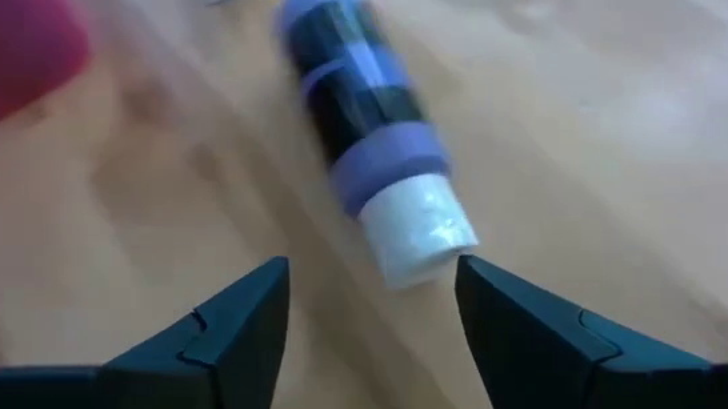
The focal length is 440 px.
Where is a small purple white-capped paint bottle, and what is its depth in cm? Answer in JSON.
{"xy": [387, 156], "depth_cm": 11.1}
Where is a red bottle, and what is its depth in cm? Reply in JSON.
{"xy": [2, 39], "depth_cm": 15.2}
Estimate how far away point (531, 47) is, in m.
0.16
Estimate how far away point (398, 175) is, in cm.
11.1
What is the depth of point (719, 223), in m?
0.13
